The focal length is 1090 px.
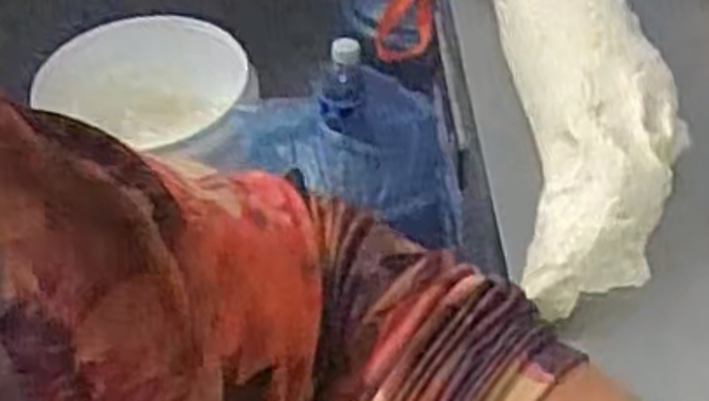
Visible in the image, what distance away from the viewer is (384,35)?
161.7 centimetres

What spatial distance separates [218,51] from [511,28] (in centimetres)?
83.9

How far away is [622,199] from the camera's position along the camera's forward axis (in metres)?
0.686

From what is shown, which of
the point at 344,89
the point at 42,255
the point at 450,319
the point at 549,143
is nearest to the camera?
the point at 42,255

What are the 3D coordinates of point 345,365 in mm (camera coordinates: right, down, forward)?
(-3, 50, 331)

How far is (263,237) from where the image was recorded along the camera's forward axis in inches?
12.86

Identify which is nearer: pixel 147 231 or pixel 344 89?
pixel 147 231

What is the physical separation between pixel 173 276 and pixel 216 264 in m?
0.021

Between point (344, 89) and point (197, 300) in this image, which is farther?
point (344, 89)

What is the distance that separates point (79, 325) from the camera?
0.264 meters

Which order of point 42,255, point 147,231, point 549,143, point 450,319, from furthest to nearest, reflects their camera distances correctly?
1. point 549,143
2. point 450,319
3. point 147,231
4. point 42,255

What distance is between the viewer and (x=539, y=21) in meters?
0.860

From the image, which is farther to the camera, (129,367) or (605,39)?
(605,39)

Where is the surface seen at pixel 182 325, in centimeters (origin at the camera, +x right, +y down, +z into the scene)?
(-4.5, 3.3, 28.9)

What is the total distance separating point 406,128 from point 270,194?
1043mm

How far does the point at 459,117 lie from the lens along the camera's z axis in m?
1.009

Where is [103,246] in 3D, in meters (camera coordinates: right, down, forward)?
(-0.061, 0.011, 0.269)

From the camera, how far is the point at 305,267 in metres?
0.341

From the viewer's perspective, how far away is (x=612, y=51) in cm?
76.4

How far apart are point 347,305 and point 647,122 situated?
0.442m

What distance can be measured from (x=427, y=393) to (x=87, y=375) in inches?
4.10

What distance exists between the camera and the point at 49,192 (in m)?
0.262

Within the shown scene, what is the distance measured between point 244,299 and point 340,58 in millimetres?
1045
